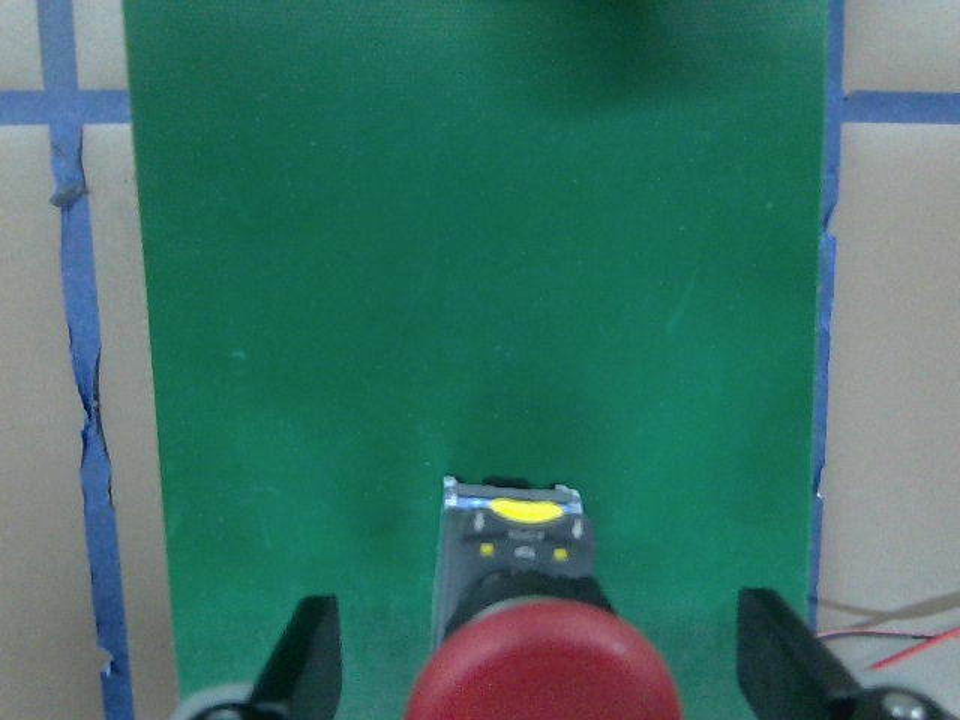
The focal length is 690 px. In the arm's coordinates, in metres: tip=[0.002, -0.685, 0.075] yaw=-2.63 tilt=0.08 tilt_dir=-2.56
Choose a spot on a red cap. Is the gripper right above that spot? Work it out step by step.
Red cap: at (537, 671)
Where the gripper would land: (535, 616)
Offset right in the image ≈ -0.005 m
Offset up in the image ≈ 0.009 m, ignoring height (the point only appears below the landing spot because of the viewpoint)
Image right, in the arm's axes = (cos(yaw), sin(yaw)) = (cos(-2.63), sin(-2.63)) = (-0.872, -0.490)
Image up, in the arm's axes = (-sin(yaw), cos(yaw)) = (0.490, -0.872)
Move = offset right · image right + offset up · image up = -0.005 · (-0.872, -0.490) + 0.009 · (0.490, -0.872) = (0.009, -0.005) m
New position = tip + move = (0.002, -0.685) + (0.009, -0.005) = (0.011, -0.690) m
Length of the move = √(0.009² + (-0.005)²) = 0.010 m
Lined up (within 0.02 m)? 0.010 < 0.02, so yes
